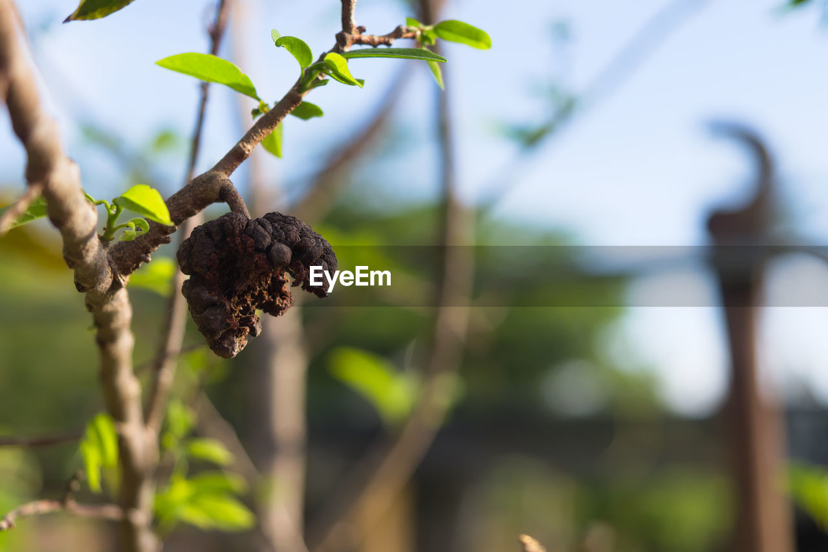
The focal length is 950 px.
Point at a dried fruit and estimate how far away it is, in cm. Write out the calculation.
Position in the image: (248, 273)
Opposite edges: (189, 312), (309, 228)
Size in pixels = √((309 - 189)² + (312 - 228)²) = 146 px
True size ≈ 4.6 cm
Distance from the camera = focal length × true size / size in pixels = 950 × 4.6 / 146 = 29.9 cm
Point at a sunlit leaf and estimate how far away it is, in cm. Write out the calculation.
Position in the image: (395, 54)
Opposite edges: (343, 53), (445, 58)
Size in pixels = √((445 - 343)² + (58 - 53)²) = 102 px
True size ≈ 3.4 cm
Distance from the camera = focal length × true size / size in pixels = 950 × 3.4 / 102 = 31.7 cm
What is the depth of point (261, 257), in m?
0.299
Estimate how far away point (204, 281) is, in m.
0.303
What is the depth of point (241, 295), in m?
0.308
